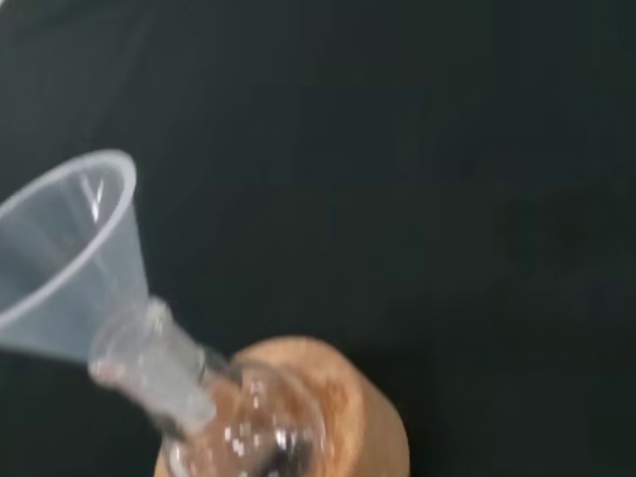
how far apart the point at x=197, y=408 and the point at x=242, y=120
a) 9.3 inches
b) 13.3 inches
a)
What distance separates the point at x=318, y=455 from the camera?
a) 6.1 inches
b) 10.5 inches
b)
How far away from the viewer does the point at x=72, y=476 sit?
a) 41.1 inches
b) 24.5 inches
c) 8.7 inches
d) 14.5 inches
d)
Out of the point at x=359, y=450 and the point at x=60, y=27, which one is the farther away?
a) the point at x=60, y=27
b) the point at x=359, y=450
a)
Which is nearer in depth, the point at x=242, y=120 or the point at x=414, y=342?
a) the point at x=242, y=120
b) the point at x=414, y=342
b)
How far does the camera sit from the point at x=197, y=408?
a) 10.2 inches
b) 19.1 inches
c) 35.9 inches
a)
